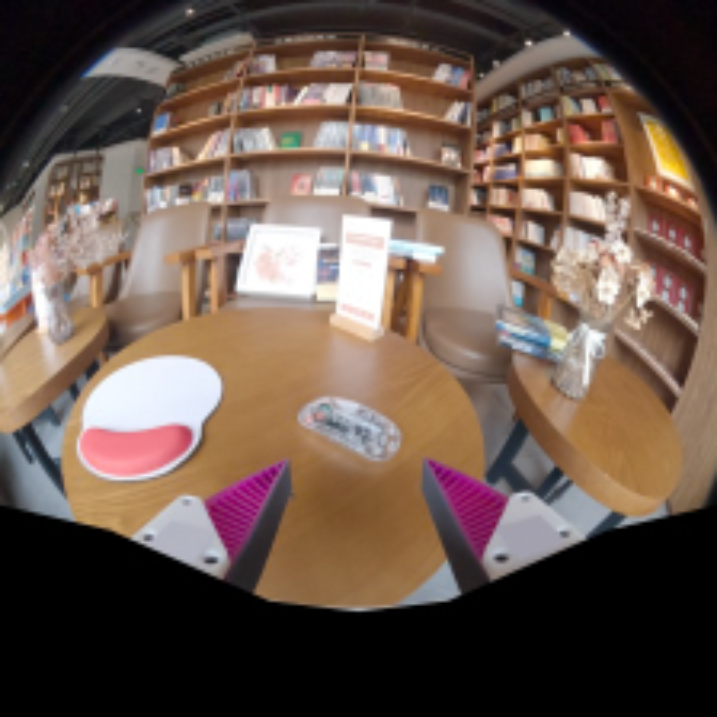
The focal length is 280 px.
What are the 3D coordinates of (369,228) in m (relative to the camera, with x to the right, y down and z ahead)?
(0.019, -0.224, 0.453)

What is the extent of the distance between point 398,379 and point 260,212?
2.133 m

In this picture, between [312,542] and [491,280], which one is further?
[491,280]

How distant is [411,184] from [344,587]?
2.369 meters

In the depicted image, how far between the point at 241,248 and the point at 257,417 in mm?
911

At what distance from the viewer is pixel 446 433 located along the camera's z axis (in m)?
0.321

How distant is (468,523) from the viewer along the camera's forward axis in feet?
0.281

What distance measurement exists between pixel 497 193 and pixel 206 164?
11.011 feet

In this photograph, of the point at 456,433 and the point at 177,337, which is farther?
the point at 177,337

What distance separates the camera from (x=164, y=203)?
5.304 feet

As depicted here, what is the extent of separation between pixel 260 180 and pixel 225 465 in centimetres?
231.8

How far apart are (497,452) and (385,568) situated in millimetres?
1088

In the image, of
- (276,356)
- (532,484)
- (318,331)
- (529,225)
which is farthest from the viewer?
(529,225)

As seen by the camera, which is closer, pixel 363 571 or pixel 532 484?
pixel 363 571

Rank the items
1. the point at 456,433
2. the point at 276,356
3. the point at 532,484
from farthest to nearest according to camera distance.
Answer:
the point at 532,484 > the point at 276,356 > the point at 456,433

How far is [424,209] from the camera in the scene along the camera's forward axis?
1.050 meters

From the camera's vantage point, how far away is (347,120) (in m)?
1.550

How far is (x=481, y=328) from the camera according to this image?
36.90 inches

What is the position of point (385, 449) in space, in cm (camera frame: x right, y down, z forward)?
(2.9, 9.8, 28.7)

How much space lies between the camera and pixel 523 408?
42.2 centimetres

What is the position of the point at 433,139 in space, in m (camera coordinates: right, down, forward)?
(0.605, -1.758, 1.675)

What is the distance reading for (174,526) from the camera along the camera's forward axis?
0.069 m

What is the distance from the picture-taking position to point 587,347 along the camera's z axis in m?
0.362
